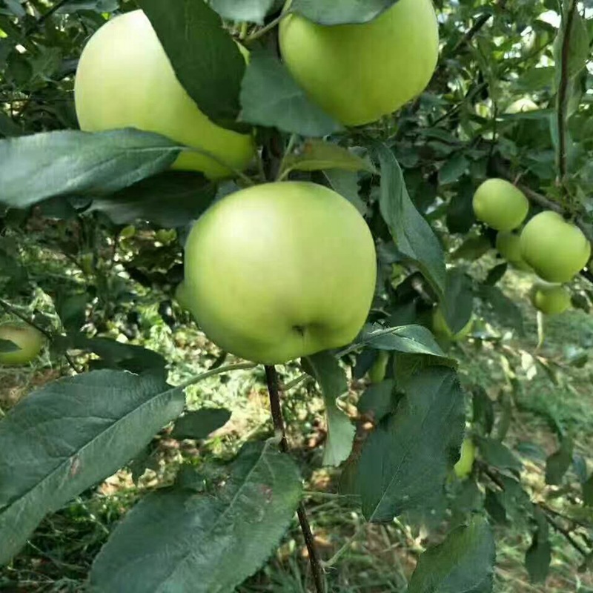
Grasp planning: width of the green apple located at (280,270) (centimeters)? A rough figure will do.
It measures about 7 cm.
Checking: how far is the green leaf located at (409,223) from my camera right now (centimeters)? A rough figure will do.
The depth is 52 cm.
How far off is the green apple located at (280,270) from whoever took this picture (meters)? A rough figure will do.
Its depth is about 0.45 m.
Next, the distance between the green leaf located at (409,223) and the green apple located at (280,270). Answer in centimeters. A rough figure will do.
Somewhere around 10 cm.
